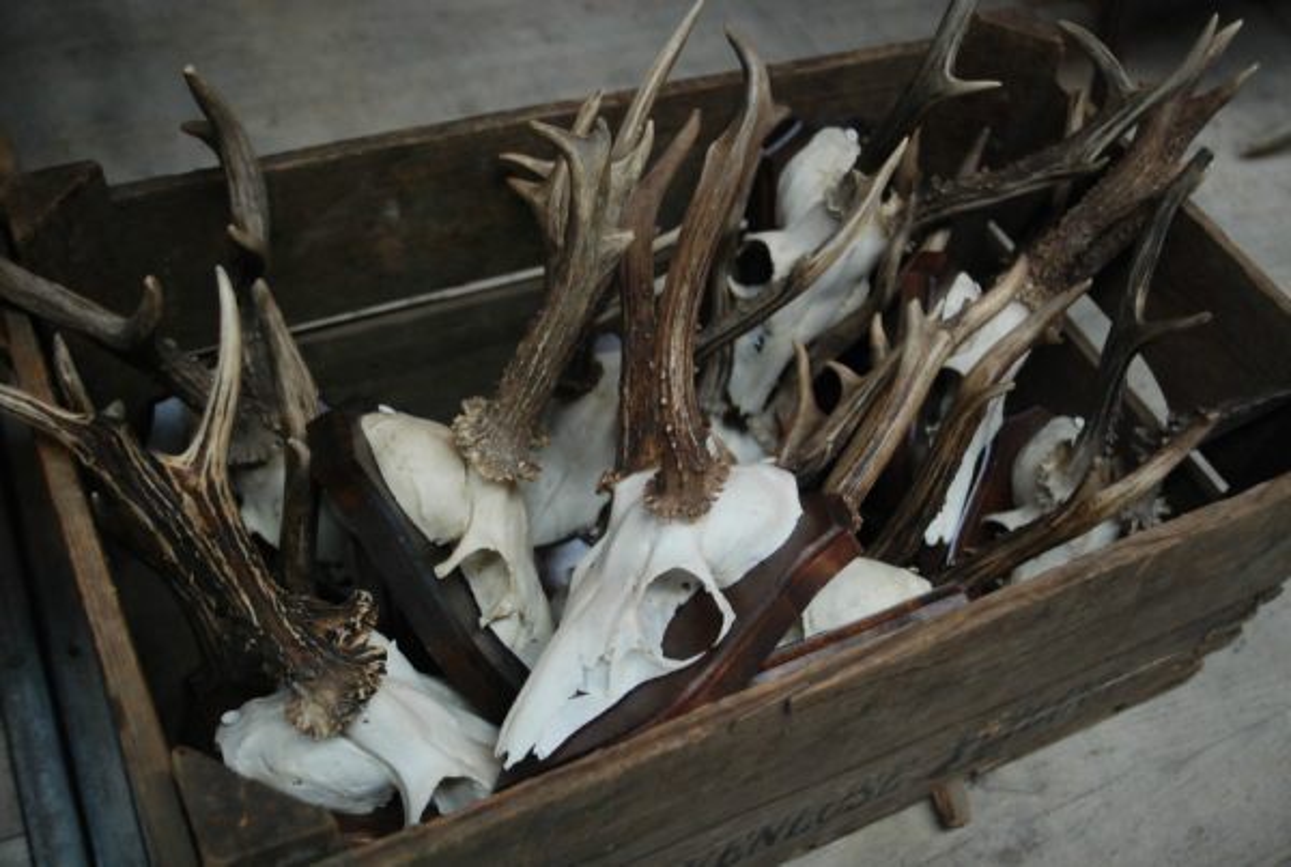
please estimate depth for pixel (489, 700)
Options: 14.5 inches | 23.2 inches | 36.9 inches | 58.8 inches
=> 36.9 inches
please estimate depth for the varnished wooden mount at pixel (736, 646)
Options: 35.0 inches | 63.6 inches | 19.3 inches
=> 35.0 inches
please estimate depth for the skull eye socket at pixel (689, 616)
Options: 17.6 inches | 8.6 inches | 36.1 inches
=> 36.1 inches
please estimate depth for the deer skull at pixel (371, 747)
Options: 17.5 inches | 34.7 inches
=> 34.7 inches
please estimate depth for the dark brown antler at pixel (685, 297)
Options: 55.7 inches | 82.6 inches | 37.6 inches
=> 37.6 inches
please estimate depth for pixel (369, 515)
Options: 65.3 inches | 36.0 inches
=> 36.0 inches
